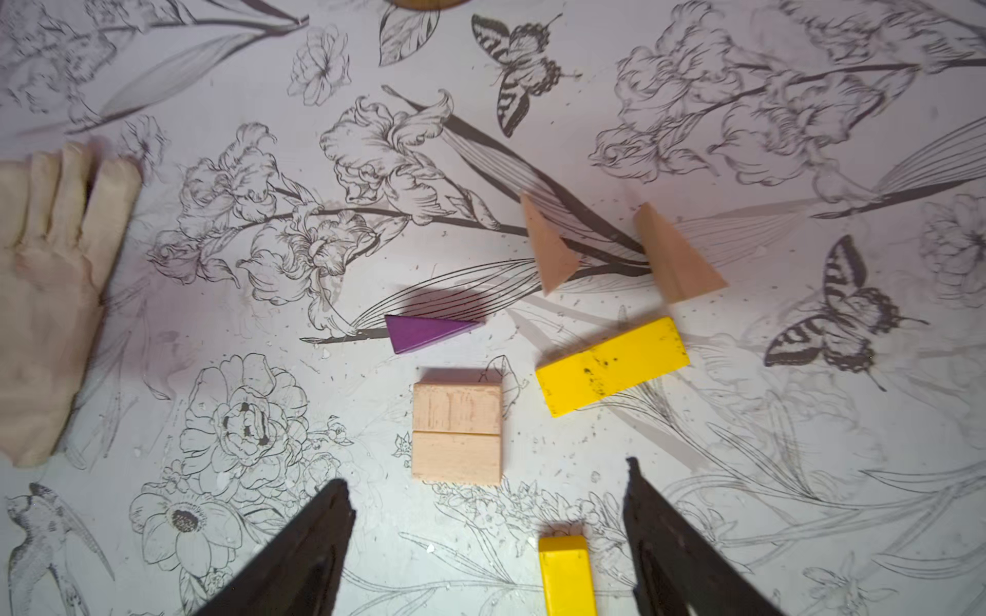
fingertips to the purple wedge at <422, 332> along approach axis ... 0.127 m
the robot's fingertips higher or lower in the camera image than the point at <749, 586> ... Higher
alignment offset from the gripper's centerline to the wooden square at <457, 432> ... Left: 0.020 m and down: 0.086 m
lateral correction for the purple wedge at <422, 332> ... Left
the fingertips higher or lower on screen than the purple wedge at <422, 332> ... Lower
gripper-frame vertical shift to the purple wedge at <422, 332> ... Down: 0.027 m
